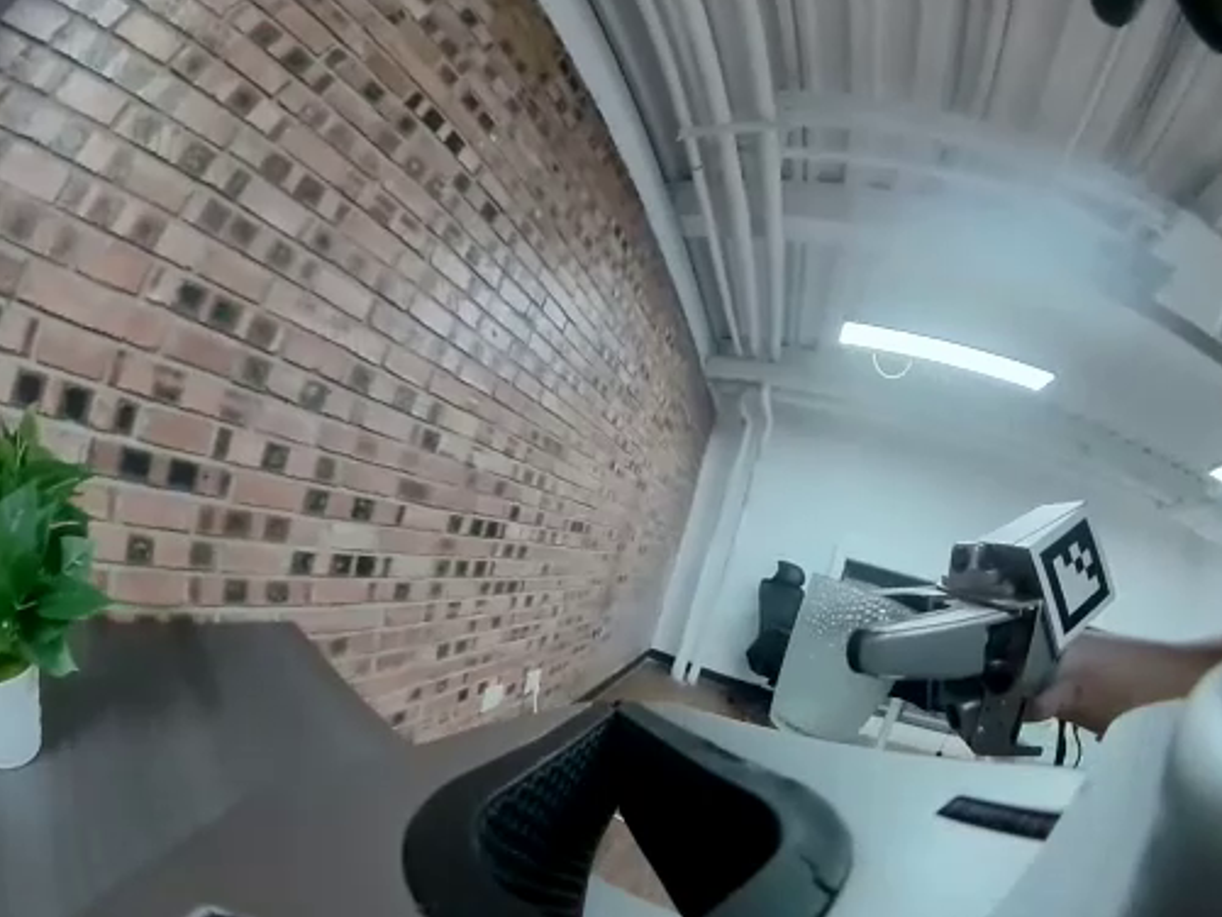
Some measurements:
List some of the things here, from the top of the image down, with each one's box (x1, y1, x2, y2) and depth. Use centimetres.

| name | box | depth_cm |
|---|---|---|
| black office chair | [746, 561, 805, 685] | 264.3 |
| white perforated panel | [771, 576, 912, 741] | 17.9 |

